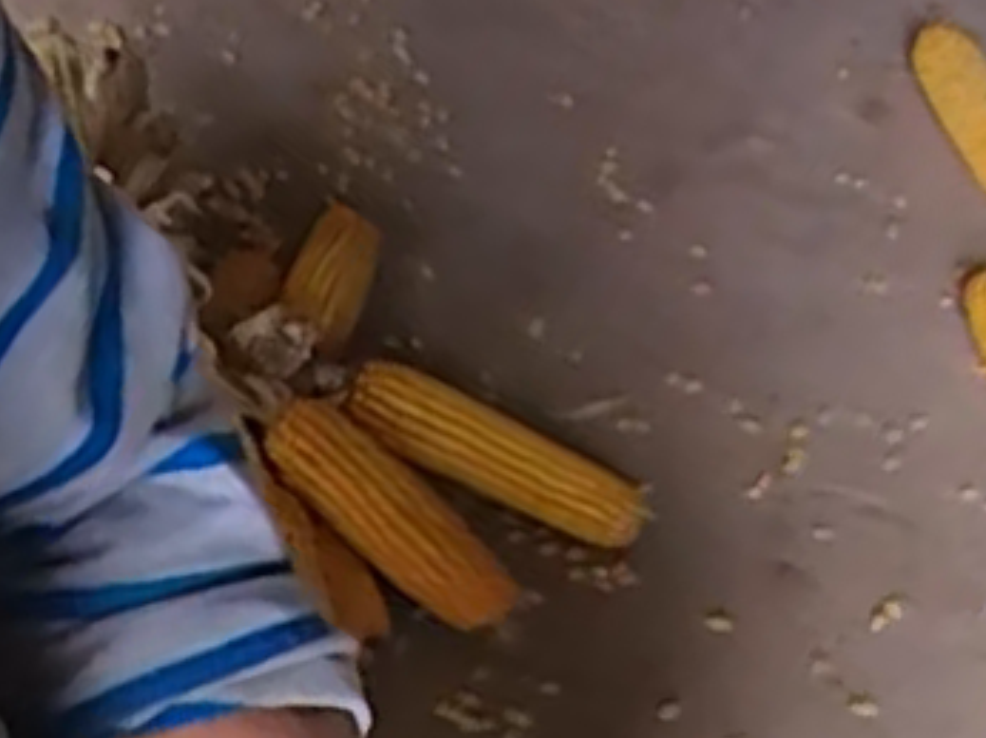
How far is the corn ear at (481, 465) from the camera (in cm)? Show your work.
Opposite edges: (349, 384), (642, 529)
Physical span ≈ 20.4 cm
Span in pixels = √((642 − 349)² + (529 − 384)²) = 327 px
Focal length ≈ 1680 px
Depth = focal length × physical span ÷ span in pixels = 1680 × 20.4 ÷ 327 = 104.8 cm
